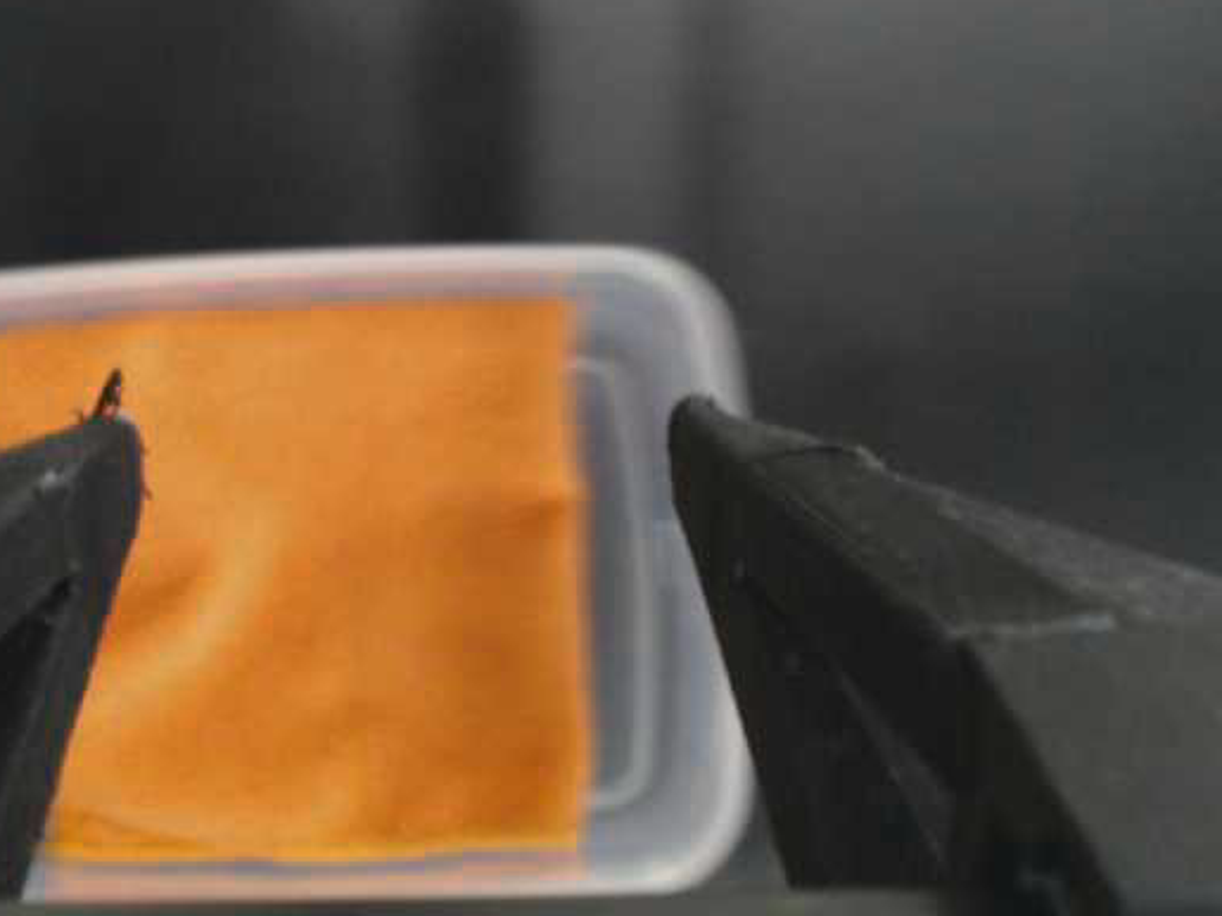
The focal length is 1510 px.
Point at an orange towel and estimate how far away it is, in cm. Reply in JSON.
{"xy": [345, 677], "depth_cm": 38.7}
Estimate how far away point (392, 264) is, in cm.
40.3
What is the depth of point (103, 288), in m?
0.395
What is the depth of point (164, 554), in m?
0.394
